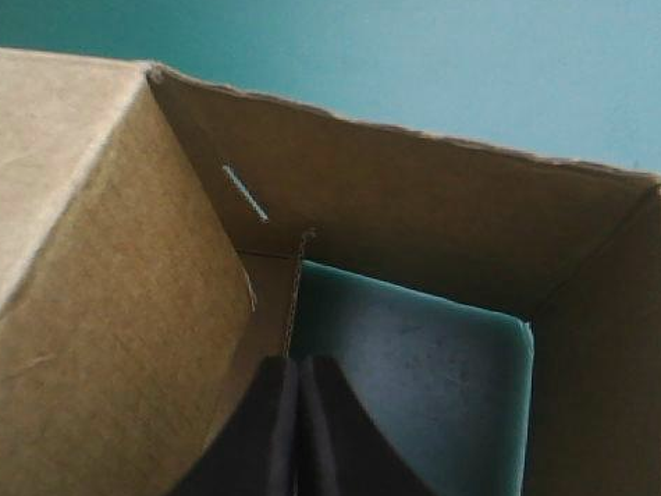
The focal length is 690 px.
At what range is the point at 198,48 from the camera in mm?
357

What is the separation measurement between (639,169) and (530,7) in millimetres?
95

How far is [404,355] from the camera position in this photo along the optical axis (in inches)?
12.12

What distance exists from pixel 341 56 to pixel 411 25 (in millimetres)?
38

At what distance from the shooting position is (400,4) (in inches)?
13.79

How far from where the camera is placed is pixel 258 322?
313mm

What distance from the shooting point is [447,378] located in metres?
0.30

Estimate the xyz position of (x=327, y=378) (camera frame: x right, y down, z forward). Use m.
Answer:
(0.000, 0.021, 0.110)

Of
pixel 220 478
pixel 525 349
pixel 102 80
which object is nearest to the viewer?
pixel 220 478

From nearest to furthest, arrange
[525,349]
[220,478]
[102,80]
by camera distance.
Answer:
1. [220,478]
2. [102,80]
3. [525,349]

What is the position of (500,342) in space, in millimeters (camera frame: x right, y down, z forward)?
(73, 40, 305)

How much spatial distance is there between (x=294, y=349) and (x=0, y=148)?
202 millimetres

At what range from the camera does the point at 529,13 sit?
341 millimetres

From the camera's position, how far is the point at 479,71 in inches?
13.24

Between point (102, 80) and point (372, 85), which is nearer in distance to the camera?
point (102, 80)

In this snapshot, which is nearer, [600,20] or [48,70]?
[48,70]

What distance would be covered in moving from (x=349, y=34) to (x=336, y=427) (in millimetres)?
288

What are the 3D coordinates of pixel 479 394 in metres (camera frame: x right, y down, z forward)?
(0.063, 0.062, 0.301)

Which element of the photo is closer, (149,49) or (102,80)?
(102,80)

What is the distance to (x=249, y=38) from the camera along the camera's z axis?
0.35 metres

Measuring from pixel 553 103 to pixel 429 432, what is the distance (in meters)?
0.16

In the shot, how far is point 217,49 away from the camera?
356 millimetres
